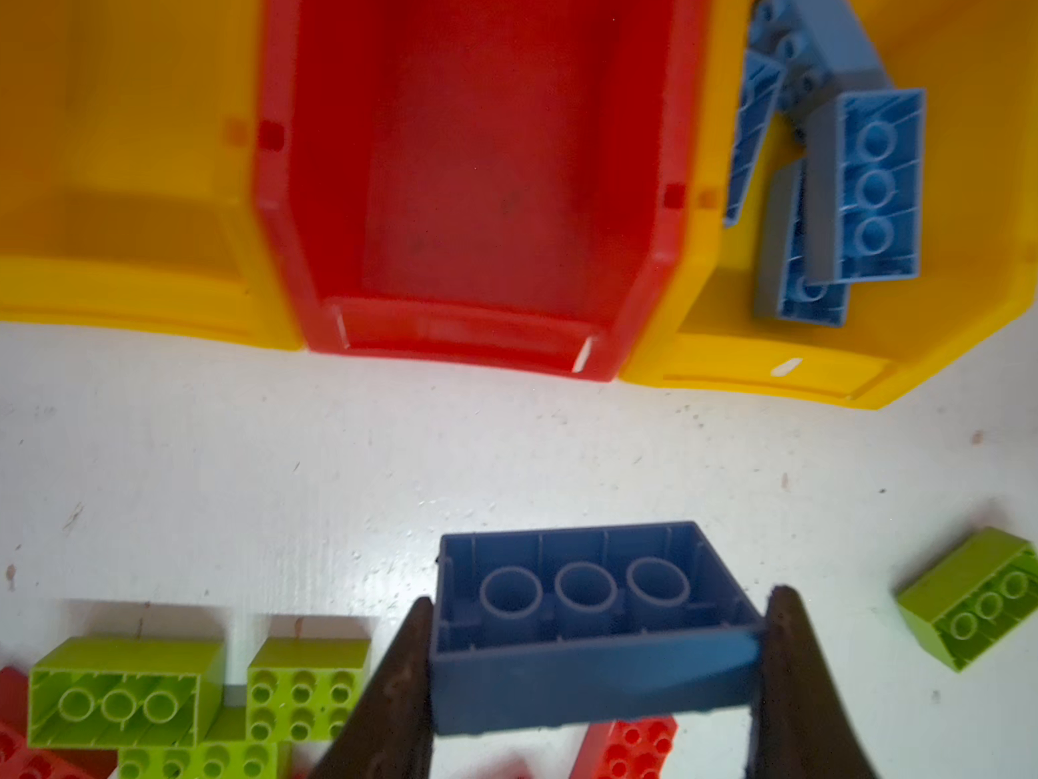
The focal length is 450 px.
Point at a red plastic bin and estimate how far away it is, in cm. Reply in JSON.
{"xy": [475, 143], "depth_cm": 19.6}
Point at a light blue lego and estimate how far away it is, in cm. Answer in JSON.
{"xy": [591, 624], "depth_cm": 8.4}
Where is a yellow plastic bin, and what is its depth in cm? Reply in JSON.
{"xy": [974, 40], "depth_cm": 16.2}
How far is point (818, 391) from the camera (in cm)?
18.9
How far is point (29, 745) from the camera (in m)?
0.18
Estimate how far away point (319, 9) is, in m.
0.13
